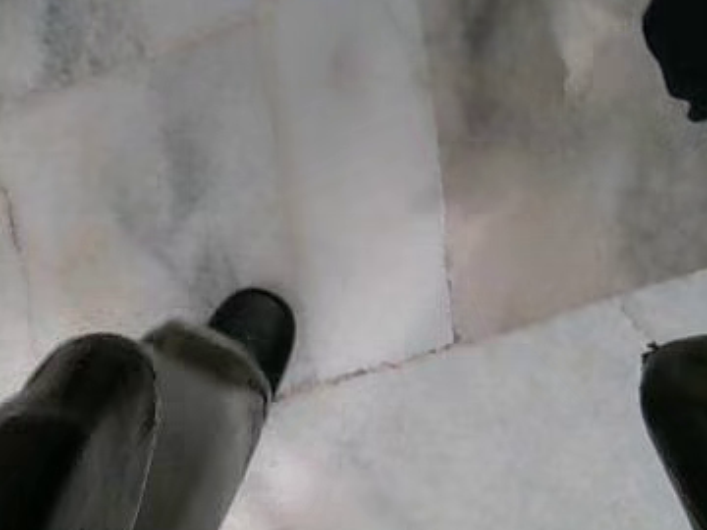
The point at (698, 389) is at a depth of 9 cm.
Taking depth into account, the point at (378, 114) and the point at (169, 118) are 16 cm apart.
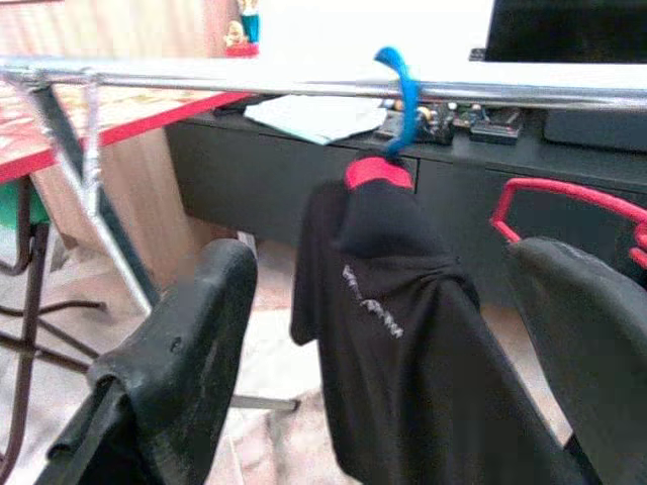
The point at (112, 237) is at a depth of 46 cm.
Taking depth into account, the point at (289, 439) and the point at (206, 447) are 96 cm apart.
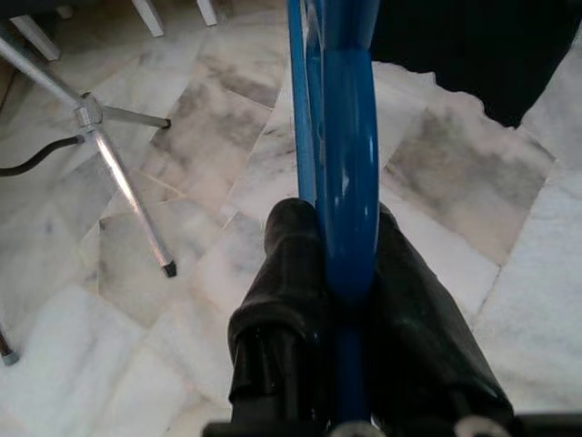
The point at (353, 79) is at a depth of 6 cm.
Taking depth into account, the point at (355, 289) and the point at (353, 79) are 4 cm apart.
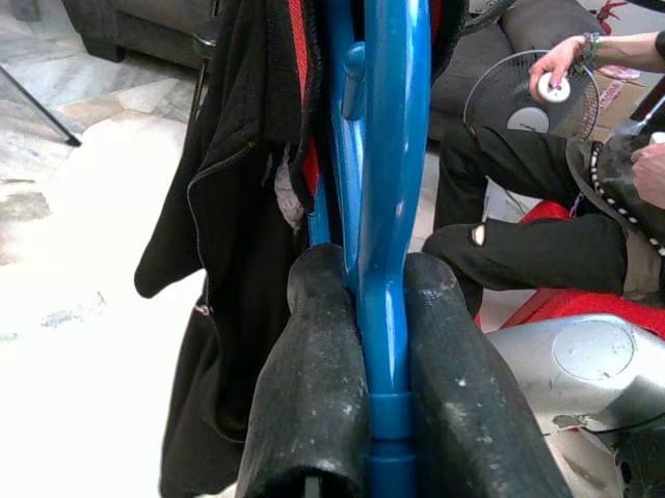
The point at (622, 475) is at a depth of 33 cm.
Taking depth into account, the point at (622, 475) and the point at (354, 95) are 38 cm apart.
